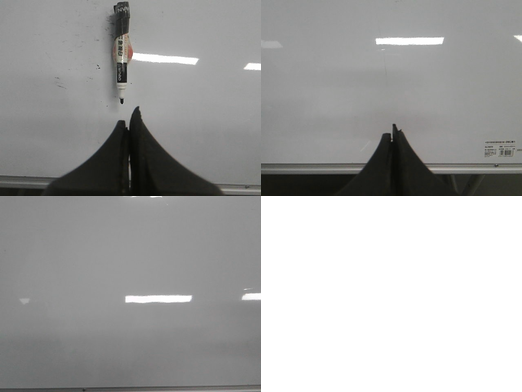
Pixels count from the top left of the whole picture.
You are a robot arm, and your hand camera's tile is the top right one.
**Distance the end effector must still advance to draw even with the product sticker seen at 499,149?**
16.8 centimetres forward.

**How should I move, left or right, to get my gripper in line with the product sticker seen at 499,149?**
Right!

